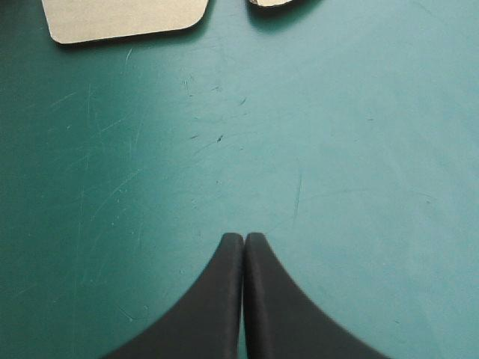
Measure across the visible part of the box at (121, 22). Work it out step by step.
True size: about 12.1 cm
Opposite edges: (47, 22), (197, 22)
Size in the image = 197 - 47 = 150 px
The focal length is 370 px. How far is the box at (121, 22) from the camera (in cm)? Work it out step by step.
Distance from the camera = focal length * true size / size in the image = 370 * 12.1 / 150 = 29.8 cm
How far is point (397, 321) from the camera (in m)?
0.201
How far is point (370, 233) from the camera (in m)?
0.219
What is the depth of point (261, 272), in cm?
9.2
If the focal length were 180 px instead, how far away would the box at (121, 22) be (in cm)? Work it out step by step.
Distance from the camera = focal length * true size / size in the image = 180 * 12.1 / 150 = 14.5 cm
